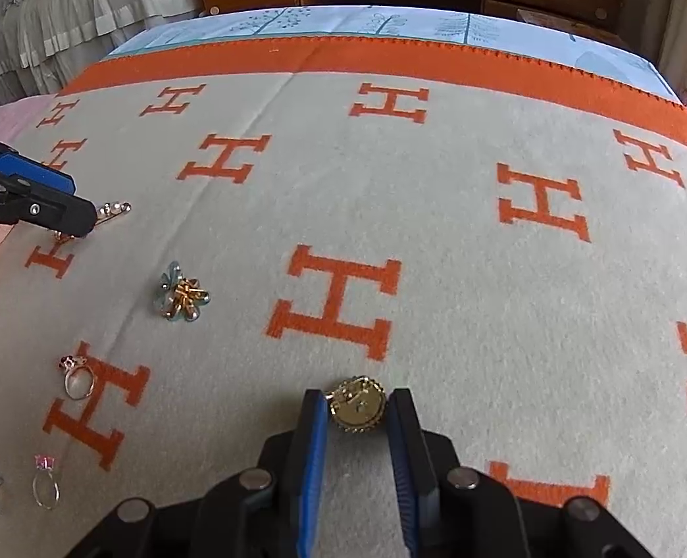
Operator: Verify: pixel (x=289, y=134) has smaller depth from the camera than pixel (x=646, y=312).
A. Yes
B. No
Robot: B
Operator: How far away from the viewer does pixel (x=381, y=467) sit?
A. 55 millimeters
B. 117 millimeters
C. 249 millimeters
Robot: B
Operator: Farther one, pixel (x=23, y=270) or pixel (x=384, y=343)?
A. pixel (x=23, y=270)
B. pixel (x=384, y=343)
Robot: A
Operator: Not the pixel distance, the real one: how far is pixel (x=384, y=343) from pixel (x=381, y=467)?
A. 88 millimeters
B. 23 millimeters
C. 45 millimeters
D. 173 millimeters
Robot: C
